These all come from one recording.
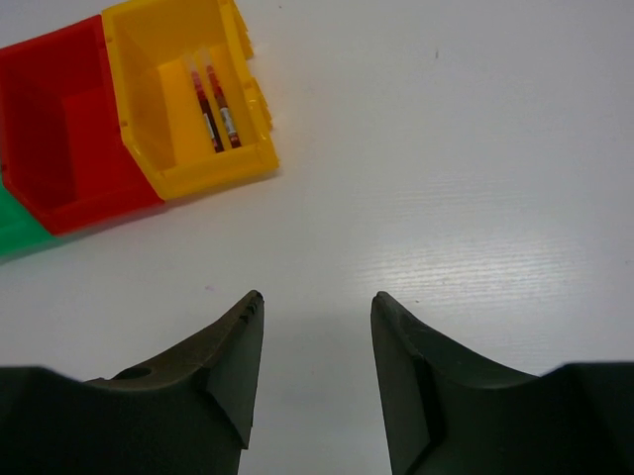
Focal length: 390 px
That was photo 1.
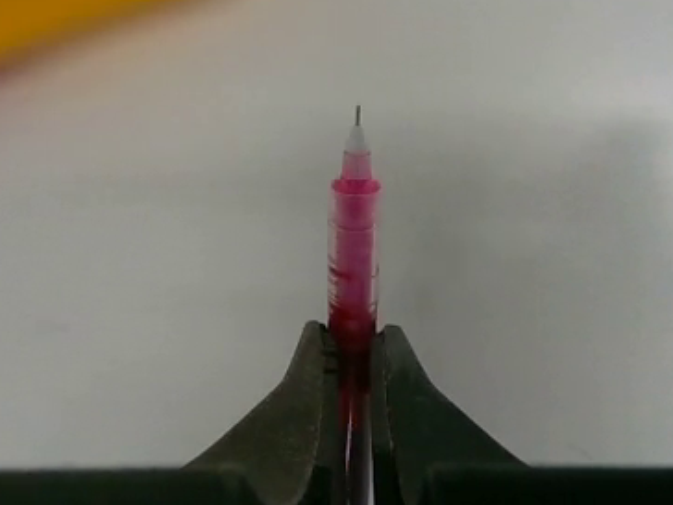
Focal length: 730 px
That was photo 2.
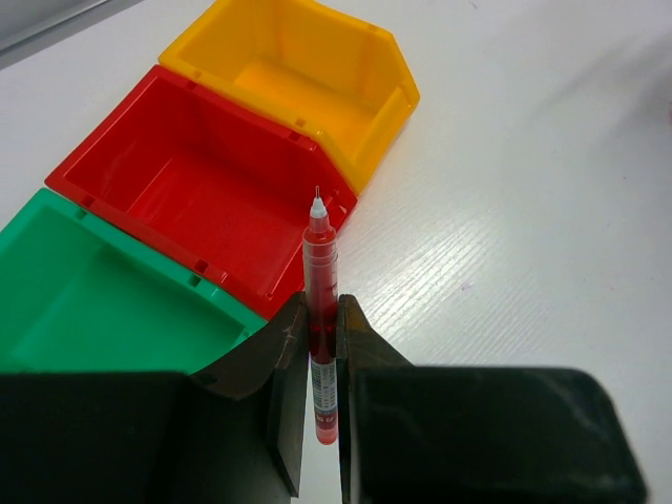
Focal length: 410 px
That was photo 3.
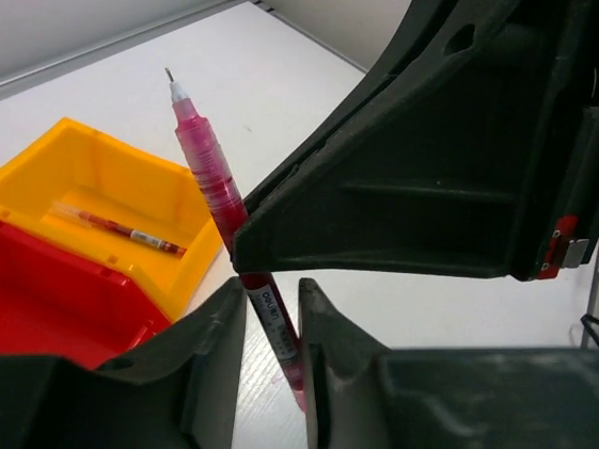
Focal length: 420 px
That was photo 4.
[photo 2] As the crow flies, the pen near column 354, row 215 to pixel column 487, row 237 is 11.4 centimetres.
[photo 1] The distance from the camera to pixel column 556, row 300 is 33.2 centimetres.
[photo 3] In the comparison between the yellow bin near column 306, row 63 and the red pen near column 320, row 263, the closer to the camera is the red pen.
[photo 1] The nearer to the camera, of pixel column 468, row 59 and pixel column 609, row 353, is pixel column 609, row 353.
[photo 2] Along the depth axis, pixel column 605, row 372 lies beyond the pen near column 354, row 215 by 9.6 centimetres.
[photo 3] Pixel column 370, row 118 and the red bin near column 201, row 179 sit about 16.5 centimetres from each other.
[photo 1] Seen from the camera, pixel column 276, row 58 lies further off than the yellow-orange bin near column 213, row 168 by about 5.5 centimetres.
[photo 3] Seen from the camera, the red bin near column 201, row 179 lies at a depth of 35.4 centimetres.
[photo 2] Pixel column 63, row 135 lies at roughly 27.5 centimetres from the camera.
